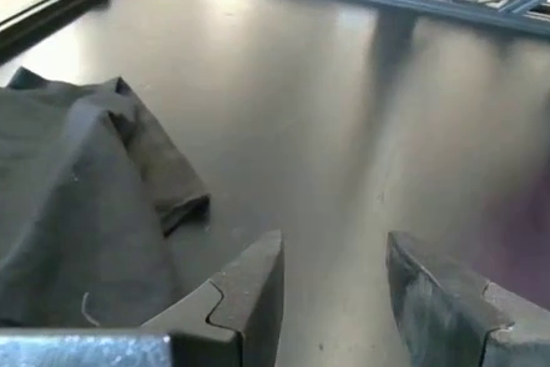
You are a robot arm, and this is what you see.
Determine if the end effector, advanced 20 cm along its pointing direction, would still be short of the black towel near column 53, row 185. No
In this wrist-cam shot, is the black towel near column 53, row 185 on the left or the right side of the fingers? Left
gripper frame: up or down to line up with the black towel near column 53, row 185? Down
